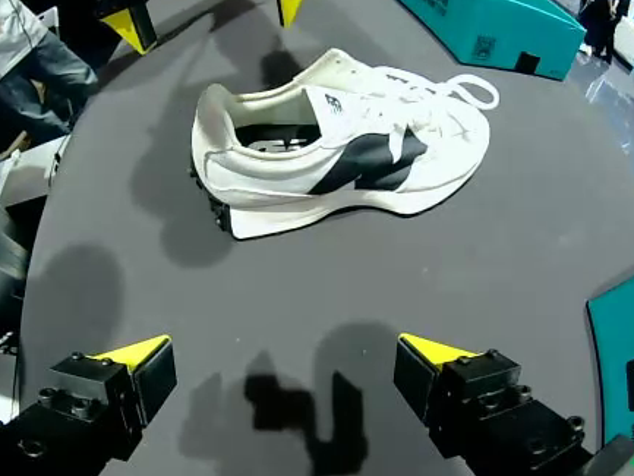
Q: How far from the camera would you say the point at <401, 292> is?
A: 25.0 cm
Q: How much distance lies between the point at <321, 369> and the point at <243, 264>, point to point?
A: 10.8 cm
Q: what depth is the point at <243, 311> at
A: 23.9 cm
Q: Give me the range from the camera to the point at <62, 321>.
A: 22.1 cm
Q: I'd like the distance from the camera to the point at <336, 382>.
A: 21.7 cm
Q: Distance of the point at <401, 292> relative to the point at <62, 321>?
A: 32.2 cm
Q: The point at <243, 264> and the point at <321, 369>: which is further from the camera?
A: the point at <243, 264>
Q: If you measured straight from the point at <336, 382> to the point at <72, 258> with a ruler, what would you get?
A: 28.6 cm
